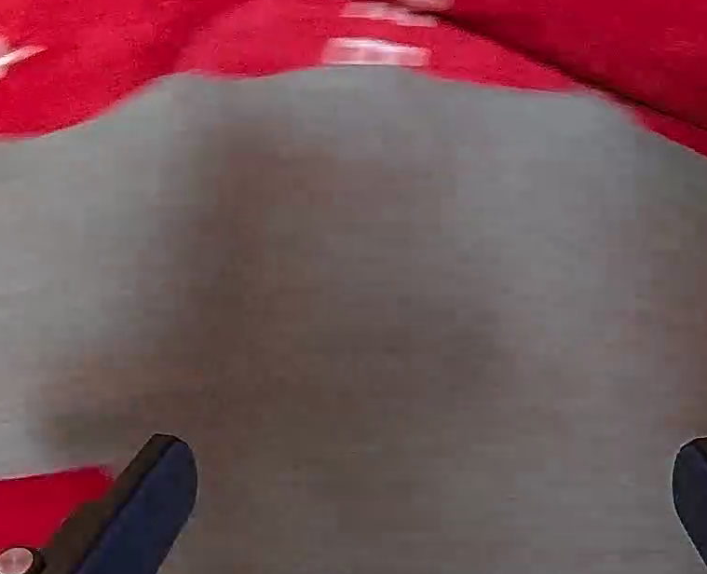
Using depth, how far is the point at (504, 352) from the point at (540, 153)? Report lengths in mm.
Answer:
80mm
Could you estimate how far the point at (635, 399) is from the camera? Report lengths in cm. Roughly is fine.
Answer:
Looks like 17cm.
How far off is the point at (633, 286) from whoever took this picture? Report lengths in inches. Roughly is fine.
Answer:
The point at (633, 286) sits about 7in away.
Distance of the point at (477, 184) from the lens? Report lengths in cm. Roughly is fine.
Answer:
Around 20cm.
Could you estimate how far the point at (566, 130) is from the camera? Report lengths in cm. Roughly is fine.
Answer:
Maybe 21cm.
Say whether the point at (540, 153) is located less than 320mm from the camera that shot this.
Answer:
yes
